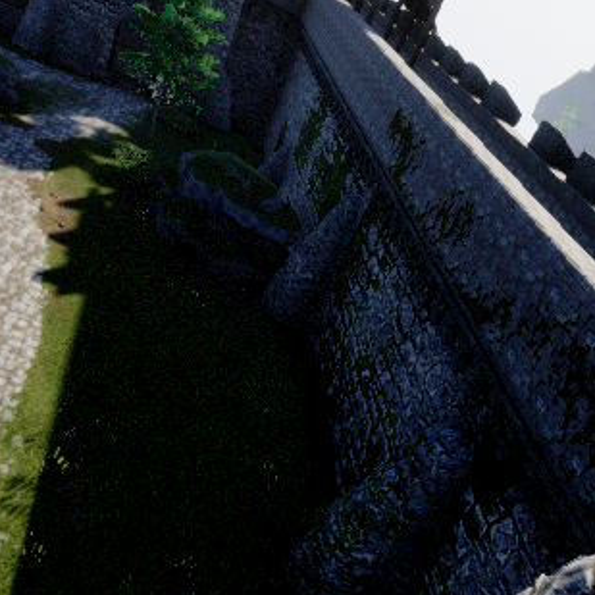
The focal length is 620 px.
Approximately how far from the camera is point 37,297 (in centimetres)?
2118

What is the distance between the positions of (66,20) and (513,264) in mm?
36072

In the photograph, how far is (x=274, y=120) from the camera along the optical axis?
4544cm

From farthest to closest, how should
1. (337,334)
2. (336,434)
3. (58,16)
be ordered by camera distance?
1. (58,16)
2. (337,334)
3. (336,434)

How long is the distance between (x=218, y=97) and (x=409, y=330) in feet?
98.8

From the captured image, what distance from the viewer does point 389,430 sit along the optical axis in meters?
16.7

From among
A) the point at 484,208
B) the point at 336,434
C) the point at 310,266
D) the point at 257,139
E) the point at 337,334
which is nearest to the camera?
the point at 484,208

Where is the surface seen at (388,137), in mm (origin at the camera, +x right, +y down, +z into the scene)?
(3254, -5278, 21947)

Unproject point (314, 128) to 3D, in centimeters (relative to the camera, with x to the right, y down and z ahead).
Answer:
(120, -851, 3412)

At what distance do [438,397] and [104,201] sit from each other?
62.7 ft

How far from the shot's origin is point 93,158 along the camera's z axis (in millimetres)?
31467

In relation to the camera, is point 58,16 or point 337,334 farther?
point 58,16

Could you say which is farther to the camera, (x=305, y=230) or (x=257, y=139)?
(x=257, y=139)

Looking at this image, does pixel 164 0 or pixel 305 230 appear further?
pixel 164 0

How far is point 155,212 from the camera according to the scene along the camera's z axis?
96.8 ft

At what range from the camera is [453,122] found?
1828 cm

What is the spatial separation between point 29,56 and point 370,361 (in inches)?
1206

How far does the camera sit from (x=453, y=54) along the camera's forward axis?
96.7ft

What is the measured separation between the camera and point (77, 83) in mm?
39433

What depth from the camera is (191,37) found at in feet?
108

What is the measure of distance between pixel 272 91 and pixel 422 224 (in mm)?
31668

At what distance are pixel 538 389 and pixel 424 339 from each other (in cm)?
574

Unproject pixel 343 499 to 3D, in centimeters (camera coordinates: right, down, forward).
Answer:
(117, 502, 1461)
